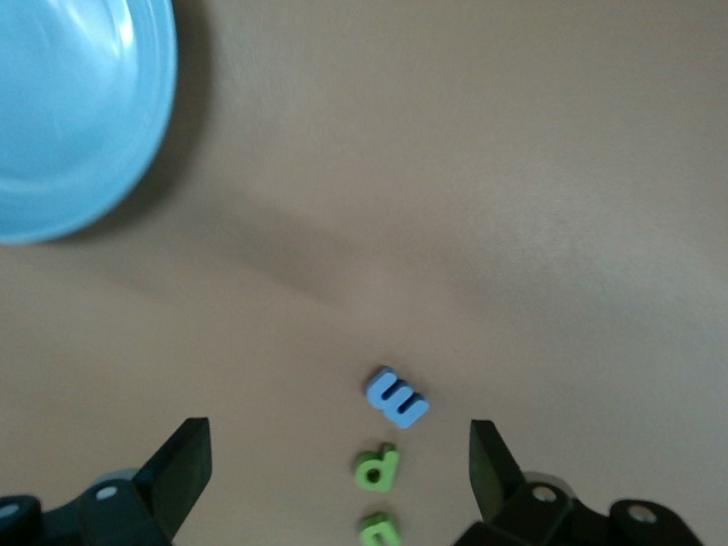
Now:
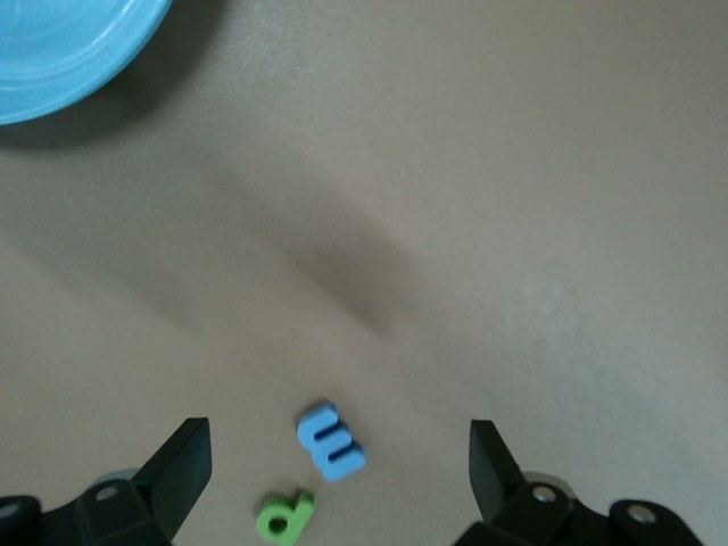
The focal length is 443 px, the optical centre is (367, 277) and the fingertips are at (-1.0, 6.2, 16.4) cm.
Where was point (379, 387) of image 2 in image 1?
[422, 343]
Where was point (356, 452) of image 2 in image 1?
[419, 400]
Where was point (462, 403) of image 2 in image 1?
[494, 337]
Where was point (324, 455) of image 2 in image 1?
[394, 410]
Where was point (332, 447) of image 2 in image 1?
[398, 402]
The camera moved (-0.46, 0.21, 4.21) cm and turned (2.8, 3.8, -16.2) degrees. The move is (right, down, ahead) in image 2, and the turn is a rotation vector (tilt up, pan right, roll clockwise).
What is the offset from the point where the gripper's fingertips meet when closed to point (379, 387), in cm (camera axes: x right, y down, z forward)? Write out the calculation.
In image 1: (422, 343)
Lens distortion: small
Without the rotation = (422, 343) rotated by (-2.8, -3.8, 16.2) degrees = (369, 373)
Parallax in y = 373 - 387 = -14 px
Pixels from centre = 373 - 277 = 96 px
Depth = (focal length × move down - pixels from centre × move ahead) / parallax = (443 × 0.21 - 96 × 4.21) / (-14) = (93.03 - 404.16) / (-14) = -311.13 / (-14) = 22.2 cm
Right of the camera = (x - centre x) × depth / focal length = (379 - 367) × 22.2 / 443 = 0.6 cm
Down from the camera = (y - centre y) × depth / focal length = (387 - 277) × 22.2 / 443 = 5.5 cm
Offset = (right, down, depth) - fingertips = (0.6, 5.5, 22.2) - (-1.0, 6.2, 16.4) = (1.6, -0.7, 5.8) cm
If I closed now, would that point be between the fingertips? no
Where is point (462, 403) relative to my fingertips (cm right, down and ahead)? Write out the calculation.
In image 1: (494, 337)
Lens distortion: small
Without the rotation = (494, 337) rotated by (-2.8, -3.8, 16.2) degrees = (440, 387)
Parallax in x = 440 - 462 = -22 px
Pixels from centre = 440 - 367 = 73 px
Depth = (focal length × move right - pixels from centre × move ahead) / parallax = (443 × (-0.46) - 73 × 4.21) / (-22) = (-203.78 - 307.33) / (-22) = -511.11 / (-22) = 23.2 cm
Right of the camera = (x - centre x) × depth / focal length = (462 - 367) × 23.2 / 443 = 5.0 cm
Down from the camera = (y - centre y) × depth / focal length = (403 - 277) × 23.2 / 443 = 6.6 cm
Offset = (right, down, depth) - fingertips = (5.0, 6.6, 23.2) - (-1.0, 6.2, 16.4) = (6.0, 0.4, 6.8) cm
If I closed now, would that point be between the fingertips? no
